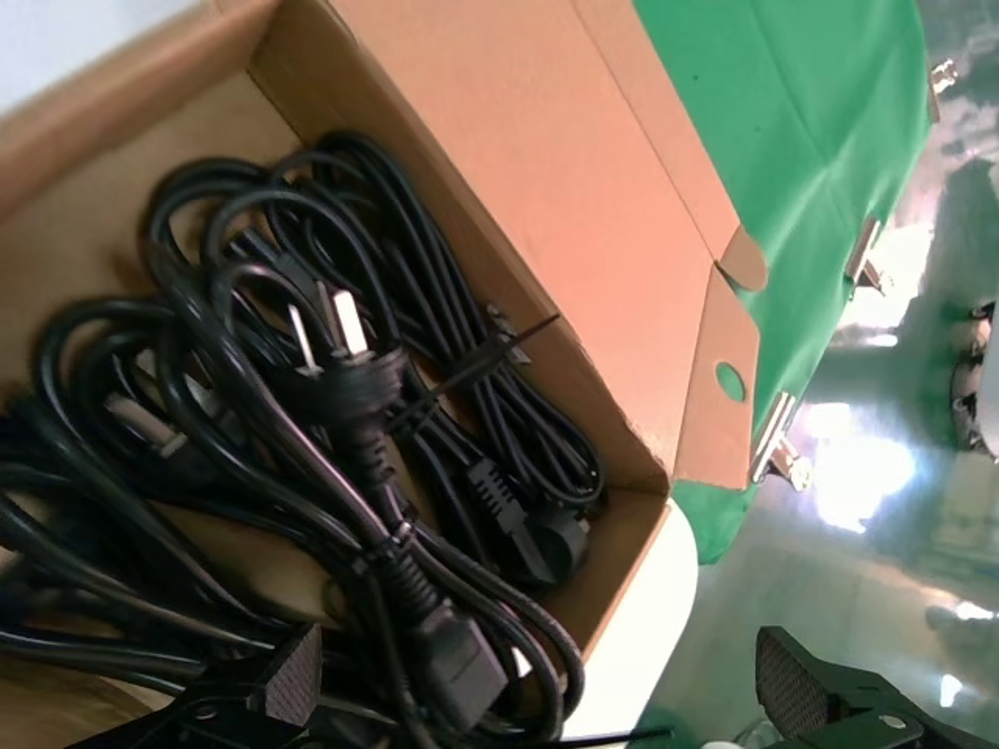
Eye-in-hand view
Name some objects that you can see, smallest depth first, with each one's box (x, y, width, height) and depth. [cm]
- black power cable: [0, 134, 604, 613]; 16.4 cm
- brown cardboard box: [0, 0, 765, 652]; 26.5 cm
- metal binder clip: [751, 392, 61, 100]; 44.7 cm
- green cloth: [635, 0, 295, 563]; 47.7 cm
- metal binder clip: [844, 217, 38, 73]; 51.8 cm

